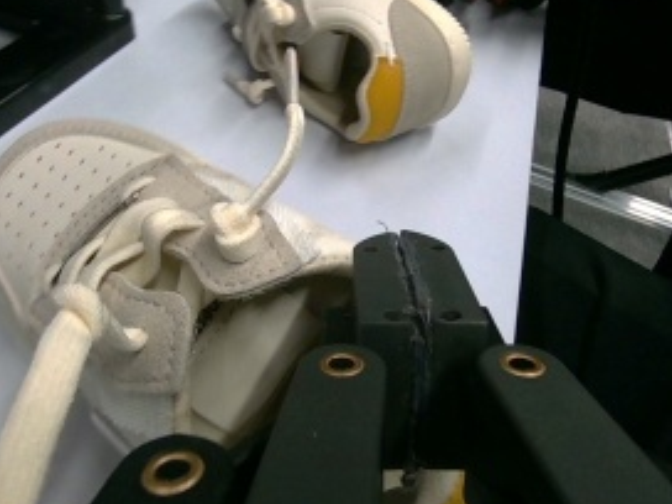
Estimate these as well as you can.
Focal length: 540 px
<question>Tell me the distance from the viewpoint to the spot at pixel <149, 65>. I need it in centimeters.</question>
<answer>around 27 centimetres</answer>
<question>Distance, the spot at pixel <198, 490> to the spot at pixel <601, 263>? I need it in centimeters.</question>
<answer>around 34 centimetres</answer>
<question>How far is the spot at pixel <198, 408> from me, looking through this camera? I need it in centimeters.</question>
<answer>around 11 centimetres</answer>
